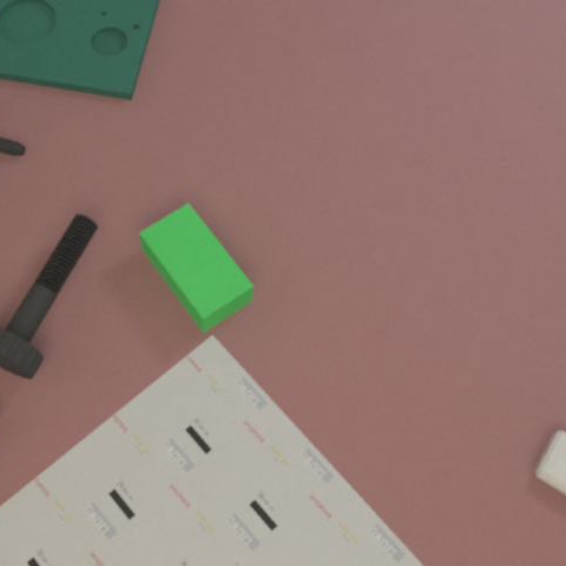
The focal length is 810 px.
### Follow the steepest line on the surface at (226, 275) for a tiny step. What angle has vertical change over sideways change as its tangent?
~0 deg

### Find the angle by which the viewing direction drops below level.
~66 deg

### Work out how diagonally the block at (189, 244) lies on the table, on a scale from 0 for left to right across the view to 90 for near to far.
~53 deg

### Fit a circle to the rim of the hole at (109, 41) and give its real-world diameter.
~3.1 centimeters

